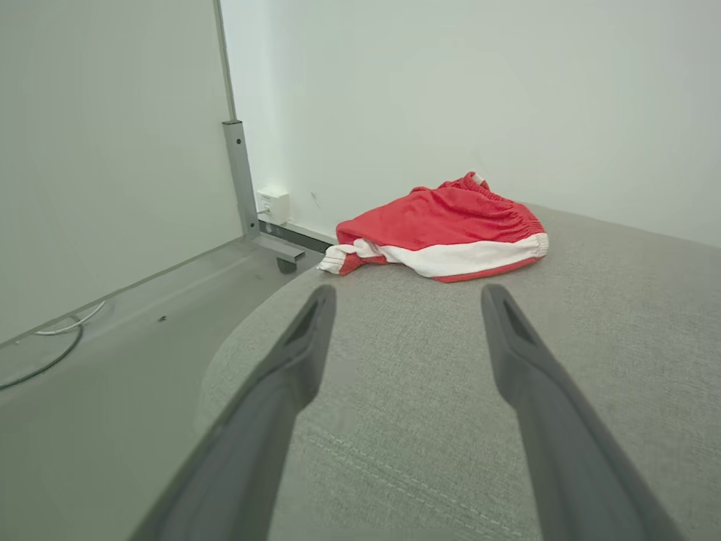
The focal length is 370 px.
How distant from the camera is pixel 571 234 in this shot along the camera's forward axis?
16.64 inches

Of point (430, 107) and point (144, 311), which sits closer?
point (430, 107)

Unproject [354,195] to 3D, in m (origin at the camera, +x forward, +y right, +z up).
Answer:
(0.940, -0.015, 0.190)

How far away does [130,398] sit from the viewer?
2.191 ft

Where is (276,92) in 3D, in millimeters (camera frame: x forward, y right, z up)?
(954, -209, 446)

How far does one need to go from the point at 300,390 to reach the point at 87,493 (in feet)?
2.099

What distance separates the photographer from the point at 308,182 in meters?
1.008

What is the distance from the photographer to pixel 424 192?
0.438 meters

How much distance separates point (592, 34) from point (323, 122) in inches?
23.00

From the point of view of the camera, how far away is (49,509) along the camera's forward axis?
0.502m

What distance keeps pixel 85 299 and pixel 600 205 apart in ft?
3.316

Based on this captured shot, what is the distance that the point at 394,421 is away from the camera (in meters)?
0.246

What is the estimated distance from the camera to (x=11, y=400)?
66.5 centimetres

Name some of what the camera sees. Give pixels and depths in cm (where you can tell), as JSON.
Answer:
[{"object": "cable", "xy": [31, 376]}, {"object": "garment", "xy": [441, 226], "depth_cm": 38.3}]

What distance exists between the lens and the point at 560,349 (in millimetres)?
266

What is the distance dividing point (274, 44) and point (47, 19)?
17.16 inches

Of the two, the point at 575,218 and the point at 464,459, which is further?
the point at 575,218

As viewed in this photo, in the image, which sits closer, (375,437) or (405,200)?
(375,437)
